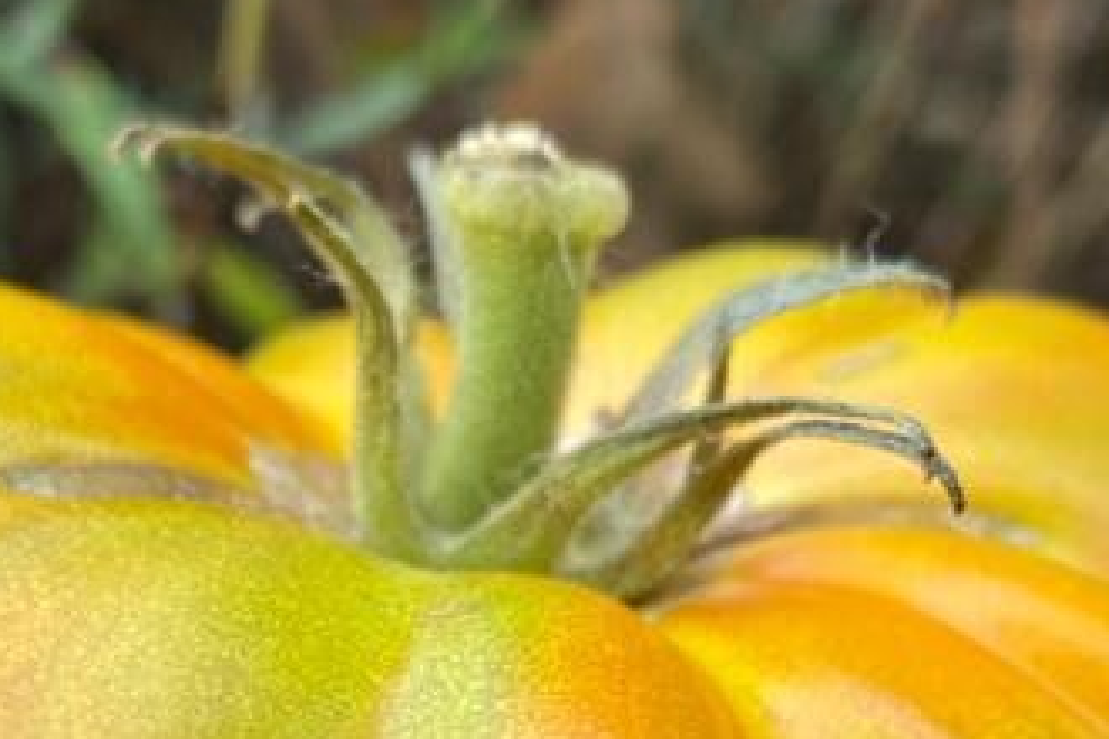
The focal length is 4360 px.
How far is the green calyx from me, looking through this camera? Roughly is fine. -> Roughly 24 cm.
